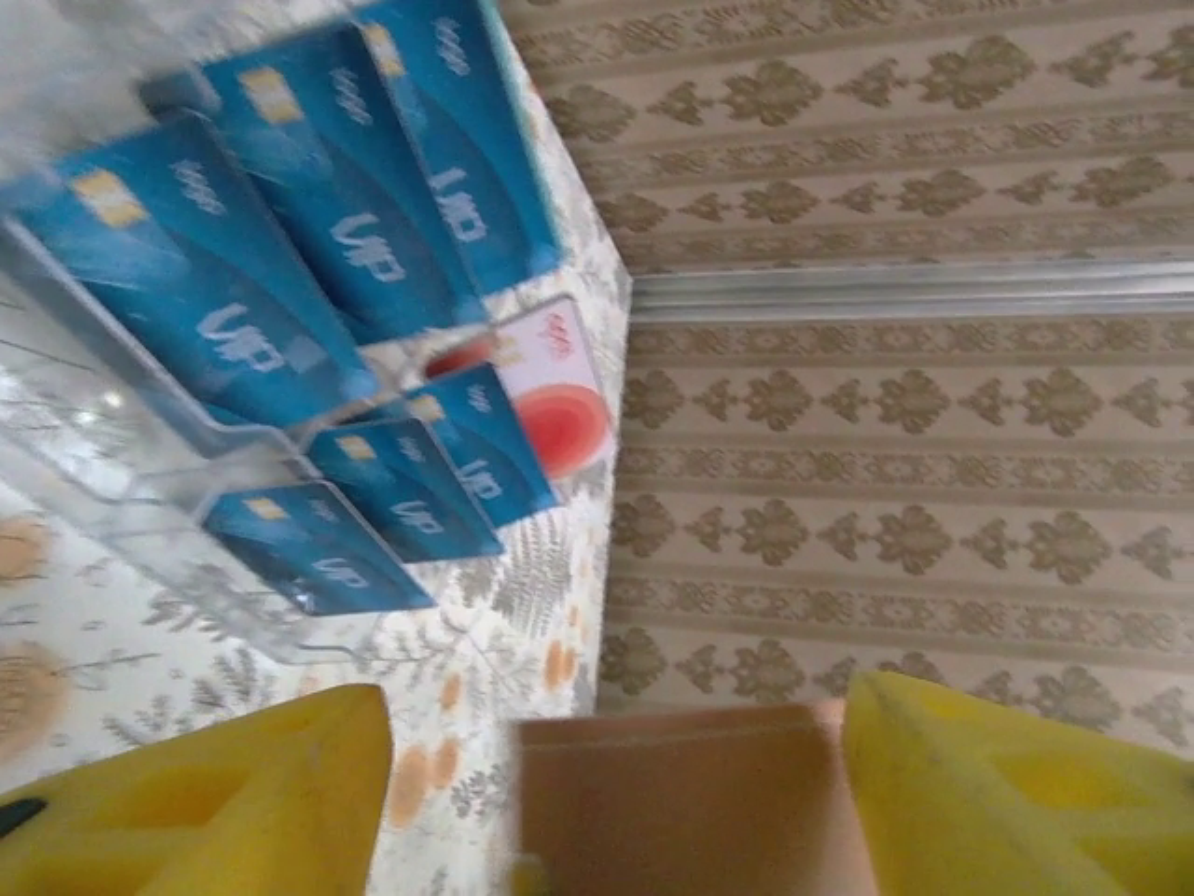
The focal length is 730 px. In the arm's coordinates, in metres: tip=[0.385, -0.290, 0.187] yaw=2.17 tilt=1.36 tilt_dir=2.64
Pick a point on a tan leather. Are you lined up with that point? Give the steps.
Tan leather: at (711, 803)
Where the gripper would land if it went straight down: (605, 714)
Offset right in the image ≈ 0.003 m
Offset up in the image ≈ -0.012 m
Image right, in the arm's axes = (cos(yaw), sin(yaw)) = (cos(2.17), sin(2.17)) = (-0.564, 0.826)
Image up, in the arm's axes = (-sin(yaw), cos(yaw)) = (-0.826, -0.564)
Move = offset right × image right + offset up × image up = 0.003 × (-0.564, 0.826) + (-0.012) × (-0.826, -0.564) = (0.008, 0.009) m
Target = tip + move = (0.385, -0.290) + (0.008, 0.009) = (0.393, -0.281) m
Distance to move = √(0.008² + 0.009²) = 0.012 m
Lined up (within 0.02 m)? 0.012 < 0.02, so yes
